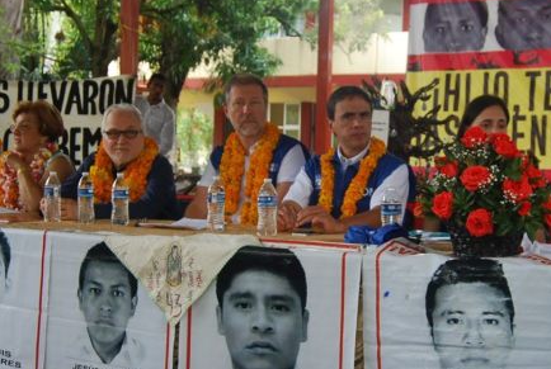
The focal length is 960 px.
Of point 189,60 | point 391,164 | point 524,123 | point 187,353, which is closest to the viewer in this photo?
point 187,353

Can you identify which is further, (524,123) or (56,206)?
(524,123)

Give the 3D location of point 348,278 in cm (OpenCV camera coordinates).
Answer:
(29, 37, 378)

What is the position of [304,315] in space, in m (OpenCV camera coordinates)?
(0.12, 0.53, 3.88)

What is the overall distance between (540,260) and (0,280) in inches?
107

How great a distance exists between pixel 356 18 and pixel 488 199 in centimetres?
2177

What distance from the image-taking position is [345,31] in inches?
968

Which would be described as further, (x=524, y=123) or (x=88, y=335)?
(x=524, y=123)

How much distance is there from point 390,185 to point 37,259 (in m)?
1.80

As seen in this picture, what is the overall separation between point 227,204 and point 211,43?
11.3 metres

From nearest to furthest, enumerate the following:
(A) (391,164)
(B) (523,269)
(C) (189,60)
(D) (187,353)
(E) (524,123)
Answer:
(B) (523,269) < (D) (187,353) < (A) (391,164) < (E) (524,123) < (C) (189,60)

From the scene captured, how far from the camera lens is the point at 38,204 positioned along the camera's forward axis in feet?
19.5

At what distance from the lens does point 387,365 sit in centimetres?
369

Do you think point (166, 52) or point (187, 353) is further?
point (166, 52)

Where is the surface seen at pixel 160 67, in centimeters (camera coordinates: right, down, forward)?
(-203, -207, 1722)

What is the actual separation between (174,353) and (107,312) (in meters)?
0.43

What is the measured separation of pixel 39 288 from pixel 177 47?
12484mm

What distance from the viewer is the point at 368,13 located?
24.9 metres

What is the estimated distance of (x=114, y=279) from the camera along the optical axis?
4.41 meters

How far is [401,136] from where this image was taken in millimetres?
8061

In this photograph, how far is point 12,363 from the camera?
481 centimetres

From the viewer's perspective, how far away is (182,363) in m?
4.19

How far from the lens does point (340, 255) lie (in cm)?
379
